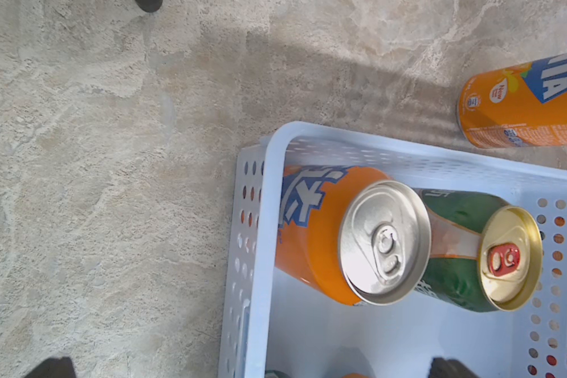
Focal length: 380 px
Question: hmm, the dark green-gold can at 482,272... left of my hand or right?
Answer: right

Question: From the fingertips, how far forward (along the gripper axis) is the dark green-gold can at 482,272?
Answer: 9.2 centimetres

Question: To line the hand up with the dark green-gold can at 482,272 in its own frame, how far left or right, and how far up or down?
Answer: right by 12.2 centimetres, then down by 5.5 centimetres

